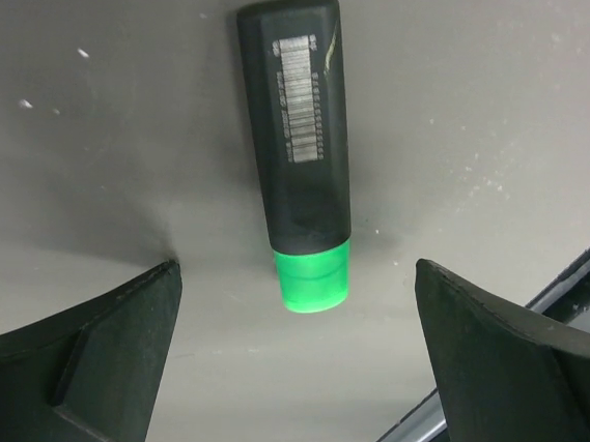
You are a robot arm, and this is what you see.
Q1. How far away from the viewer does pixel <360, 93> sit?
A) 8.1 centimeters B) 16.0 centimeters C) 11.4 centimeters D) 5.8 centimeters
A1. C

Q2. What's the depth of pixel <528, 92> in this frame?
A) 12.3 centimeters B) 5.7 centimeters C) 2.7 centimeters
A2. A

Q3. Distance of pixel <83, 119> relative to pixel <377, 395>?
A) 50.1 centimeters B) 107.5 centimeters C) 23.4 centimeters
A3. C

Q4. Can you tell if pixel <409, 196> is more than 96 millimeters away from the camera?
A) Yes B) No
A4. A

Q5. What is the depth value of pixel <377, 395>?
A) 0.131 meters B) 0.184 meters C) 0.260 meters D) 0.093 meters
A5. C

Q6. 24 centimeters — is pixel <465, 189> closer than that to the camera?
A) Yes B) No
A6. A

